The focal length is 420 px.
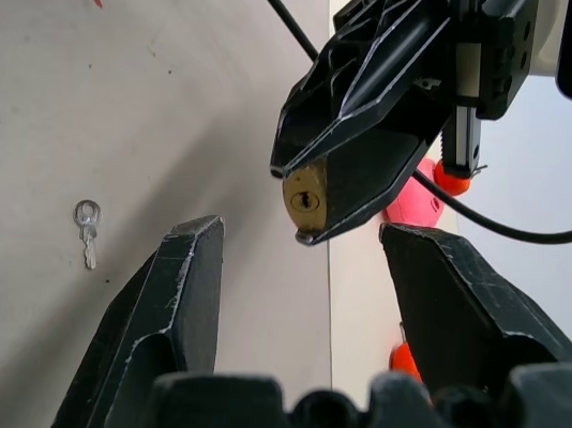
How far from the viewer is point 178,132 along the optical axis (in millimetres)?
204

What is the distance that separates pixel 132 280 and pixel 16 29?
114 mm

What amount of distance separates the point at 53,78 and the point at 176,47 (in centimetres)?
8.1

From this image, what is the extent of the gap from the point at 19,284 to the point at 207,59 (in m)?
0.16

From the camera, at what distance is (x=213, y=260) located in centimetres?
8.9

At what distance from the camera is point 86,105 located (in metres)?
0.16

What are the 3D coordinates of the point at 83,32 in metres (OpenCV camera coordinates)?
(-0.079, -0.071, 0.161)

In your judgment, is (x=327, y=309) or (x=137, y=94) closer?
(x=137, y=94)

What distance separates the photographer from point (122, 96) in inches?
6.91

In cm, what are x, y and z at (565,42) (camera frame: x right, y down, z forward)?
(8.2, -5.1, 12.5)

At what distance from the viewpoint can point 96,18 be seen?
6.61 inches

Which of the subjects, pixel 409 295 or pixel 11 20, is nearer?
pixel 409 295

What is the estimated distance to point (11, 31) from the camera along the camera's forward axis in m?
0.13

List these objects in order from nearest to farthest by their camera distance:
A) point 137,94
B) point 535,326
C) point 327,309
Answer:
point 535,326, point 137,94, point 327,309

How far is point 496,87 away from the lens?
0.418 ft

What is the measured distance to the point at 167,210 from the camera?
18.7 centimetres

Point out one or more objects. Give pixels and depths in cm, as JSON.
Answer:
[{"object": "tiny silver key", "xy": [88, 231], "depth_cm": 14.7}, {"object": "little keyhole", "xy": [305, 201], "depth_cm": 11.0}]
